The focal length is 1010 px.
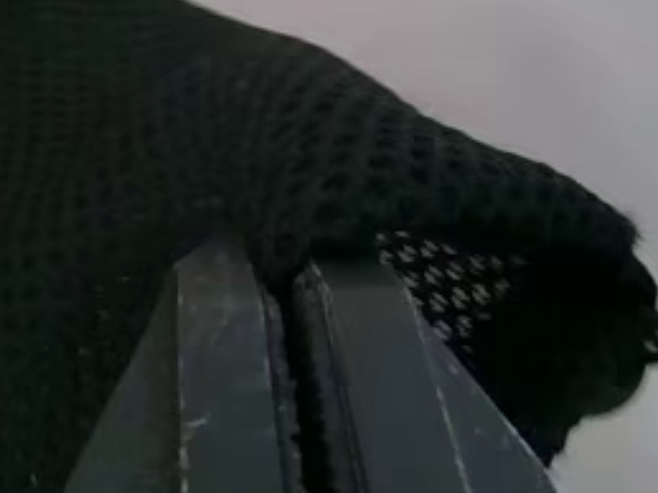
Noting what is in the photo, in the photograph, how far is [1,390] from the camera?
4.60 inches

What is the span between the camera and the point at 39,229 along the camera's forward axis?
0.12 m

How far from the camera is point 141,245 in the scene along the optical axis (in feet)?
0.35

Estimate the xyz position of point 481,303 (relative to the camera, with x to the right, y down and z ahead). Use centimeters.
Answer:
(1.7, 0.6, 11.7)

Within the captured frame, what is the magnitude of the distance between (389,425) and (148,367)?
17 mm

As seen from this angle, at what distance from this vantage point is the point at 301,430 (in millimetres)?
71

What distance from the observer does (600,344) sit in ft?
0.39

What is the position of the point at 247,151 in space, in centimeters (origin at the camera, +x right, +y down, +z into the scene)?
(-0.8, -1.0, 10.2)

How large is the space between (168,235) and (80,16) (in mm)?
81

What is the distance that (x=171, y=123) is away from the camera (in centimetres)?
11.9

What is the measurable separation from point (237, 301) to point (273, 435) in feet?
0.05

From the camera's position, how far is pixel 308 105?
0.11 metres

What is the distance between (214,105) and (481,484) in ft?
0.20

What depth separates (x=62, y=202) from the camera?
12.3cm

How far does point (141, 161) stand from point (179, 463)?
0.197 ft

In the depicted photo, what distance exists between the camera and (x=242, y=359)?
0.07 meters

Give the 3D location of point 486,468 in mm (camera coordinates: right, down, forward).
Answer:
(10, 14, 68)
